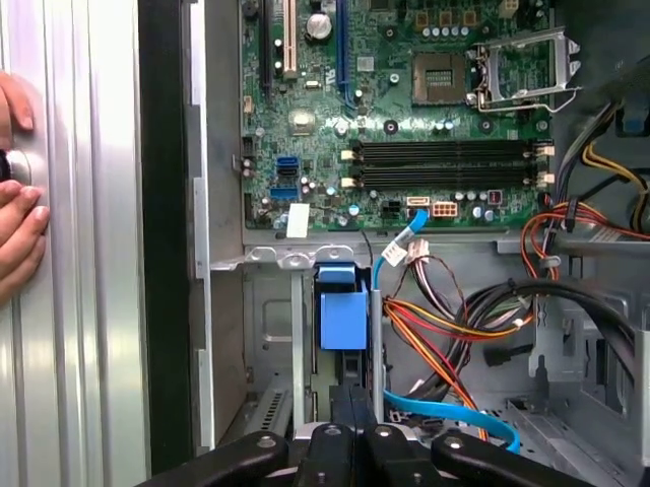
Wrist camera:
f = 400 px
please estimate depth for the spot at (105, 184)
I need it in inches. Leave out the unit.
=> 13.8
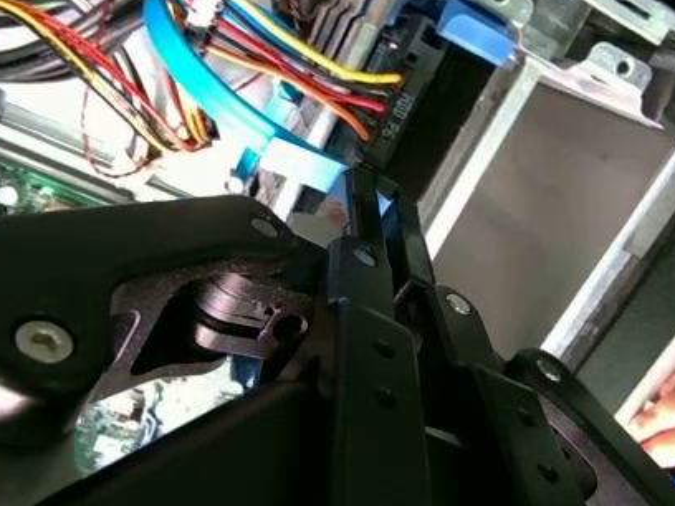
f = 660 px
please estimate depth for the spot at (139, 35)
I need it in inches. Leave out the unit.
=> 10.3
